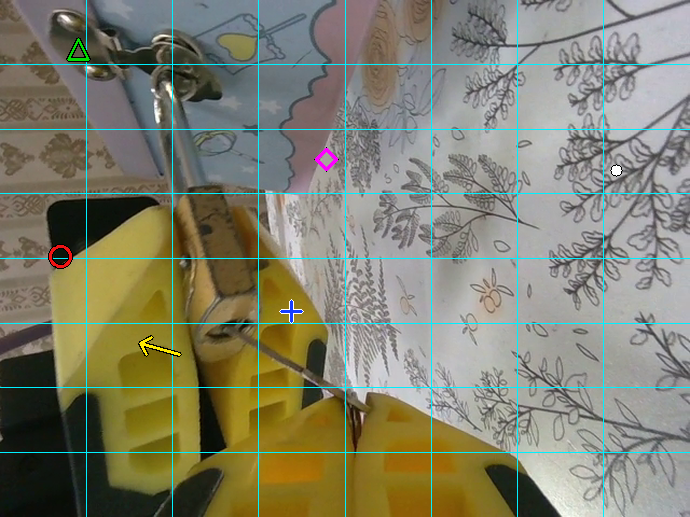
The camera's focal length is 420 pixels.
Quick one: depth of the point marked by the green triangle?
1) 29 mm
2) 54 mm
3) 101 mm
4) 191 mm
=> 3) 101 mm
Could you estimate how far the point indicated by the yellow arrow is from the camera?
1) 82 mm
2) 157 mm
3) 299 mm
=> 1) 82 mm
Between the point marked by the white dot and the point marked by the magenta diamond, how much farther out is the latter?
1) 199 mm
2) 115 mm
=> 1) 199 mm
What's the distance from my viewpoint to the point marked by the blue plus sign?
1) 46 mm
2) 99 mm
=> 2) 99 mm
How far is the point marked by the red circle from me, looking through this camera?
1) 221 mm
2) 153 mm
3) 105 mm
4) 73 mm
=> 2) 153 mm
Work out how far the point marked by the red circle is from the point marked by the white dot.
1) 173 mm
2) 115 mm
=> 1) 173 mm
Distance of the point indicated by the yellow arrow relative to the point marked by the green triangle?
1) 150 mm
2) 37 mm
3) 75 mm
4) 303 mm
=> 3) 75 mm
